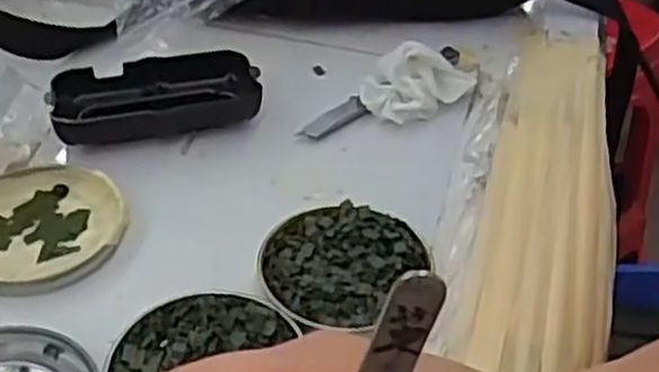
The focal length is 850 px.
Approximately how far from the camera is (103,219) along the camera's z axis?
421mm

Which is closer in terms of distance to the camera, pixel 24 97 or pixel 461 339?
pixel 461 339

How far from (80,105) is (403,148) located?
0.595 ft

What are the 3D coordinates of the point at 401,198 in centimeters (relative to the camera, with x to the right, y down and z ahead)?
(3.8, 0.7, 44.1)

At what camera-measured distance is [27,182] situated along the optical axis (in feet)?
1.427

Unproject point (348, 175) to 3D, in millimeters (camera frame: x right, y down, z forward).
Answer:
(11, -6, 450)

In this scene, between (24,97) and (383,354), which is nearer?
(383,354)

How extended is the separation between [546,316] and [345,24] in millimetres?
279

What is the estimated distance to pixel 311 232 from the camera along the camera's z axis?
405 mm

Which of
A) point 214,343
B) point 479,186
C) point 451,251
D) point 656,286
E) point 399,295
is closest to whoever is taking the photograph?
point 399,295

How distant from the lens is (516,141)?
0.475m

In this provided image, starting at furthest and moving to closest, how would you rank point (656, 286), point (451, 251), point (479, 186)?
point (656, 286) → point (479, 186) → point (451, 251)

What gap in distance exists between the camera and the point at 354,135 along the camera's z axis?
18.93 inches

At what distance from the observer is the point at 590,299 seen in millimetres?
383

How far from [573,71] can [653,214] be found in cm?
112.8

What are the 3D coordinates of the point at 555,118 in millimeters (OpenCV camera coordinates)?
(135, -40, 494)

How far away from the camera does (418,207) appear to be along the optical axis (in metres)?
0.436

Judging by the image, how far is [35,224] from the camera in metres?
0.419

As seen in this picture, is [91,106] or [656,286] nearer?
[91,106]

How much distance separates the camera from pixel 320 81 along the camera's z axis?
52.3 cm

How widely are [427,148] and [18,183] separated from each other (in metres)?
0.216

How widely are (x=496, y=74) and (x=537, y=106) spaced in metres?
0.043

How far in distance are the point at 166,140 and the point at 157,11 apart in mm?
109
